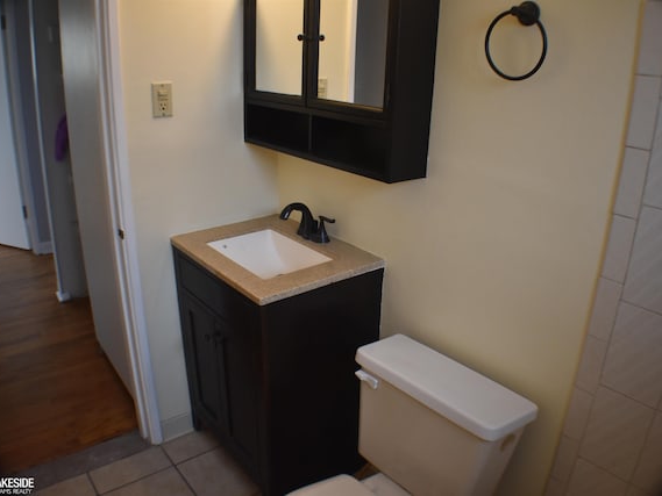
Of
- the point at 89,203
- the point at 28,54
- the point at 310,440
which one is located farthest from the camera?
the point at 28,54

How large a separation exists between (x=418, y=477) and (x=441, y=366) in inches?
11.7

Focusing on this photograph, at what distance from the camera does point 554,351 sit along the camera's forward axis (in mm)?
1273

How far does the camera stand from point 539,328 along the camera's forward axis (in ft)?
4.25

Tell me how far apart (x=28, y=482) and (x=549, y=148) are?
78.7 inches

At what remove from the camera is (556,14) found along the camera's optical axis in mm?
1107

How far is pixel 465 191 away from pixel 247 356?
83cm

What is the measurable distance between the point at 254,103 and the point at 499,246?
104 cm

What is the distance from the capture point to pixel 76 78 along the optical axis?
2038 mm

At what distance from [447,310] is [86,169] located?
61.9 inches

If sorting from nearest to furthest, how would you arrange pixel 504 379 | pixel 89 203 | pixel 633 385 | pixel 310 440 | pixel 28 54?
pixel 633 385 < pixel 504 379 < pixel 310 440 < pixel 89 203 < pixel 28 54

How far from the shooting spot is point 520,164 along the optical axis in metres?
1.25

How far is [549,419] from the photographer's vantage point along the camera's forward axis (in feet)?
4.31

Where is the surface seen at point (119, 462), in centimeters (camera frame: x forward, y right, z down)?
(197, -80, 81)

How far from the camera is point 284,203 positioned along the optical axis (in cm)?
215

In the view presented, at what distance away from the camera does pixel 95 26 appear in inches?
63.0

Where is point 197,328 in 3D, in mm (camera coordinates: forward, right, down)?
(1909, -492, 295)

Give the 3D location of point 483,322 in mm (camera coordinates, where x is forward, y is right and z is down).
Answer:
(1430, 422, 206)

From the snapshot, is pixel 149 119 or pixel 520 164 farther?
pixel 149 119

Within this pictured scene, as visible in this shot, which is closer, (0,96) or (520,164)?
(520,164)

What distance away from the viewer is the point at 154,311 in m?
1.95

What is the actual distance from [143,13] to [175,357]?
1.24 m
